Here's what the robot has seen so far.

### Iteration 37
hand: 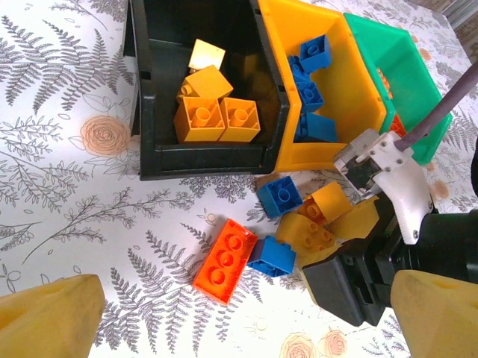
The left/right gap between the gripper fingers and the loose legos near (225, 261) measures 1.6 cm to the left.
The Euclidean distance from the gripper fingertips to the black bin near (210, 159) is 15.8 cm.

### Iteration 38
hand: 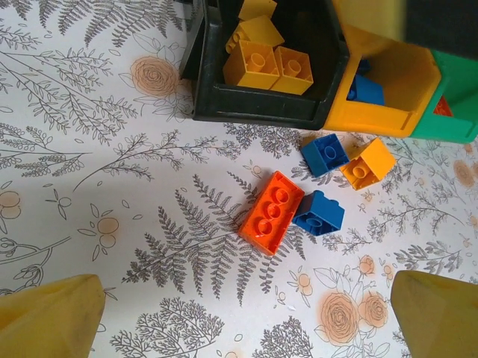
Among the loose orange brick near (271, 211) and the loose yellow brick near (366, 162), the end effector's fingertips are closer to the loose orange brick.
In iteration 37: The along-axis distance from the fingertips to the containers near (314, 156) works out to 19.9 cm.
